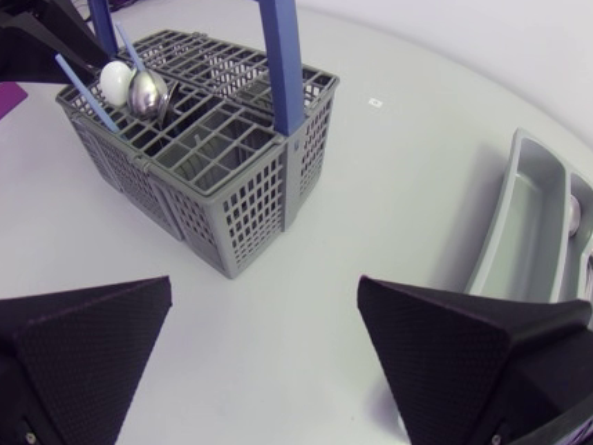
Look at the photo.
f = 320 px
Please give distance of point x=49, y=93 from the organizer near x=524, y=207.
~787 mm
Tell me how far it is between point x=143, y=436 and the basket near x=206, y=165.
~212 mm
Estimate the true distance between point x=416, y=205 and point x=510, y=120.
~291 mm
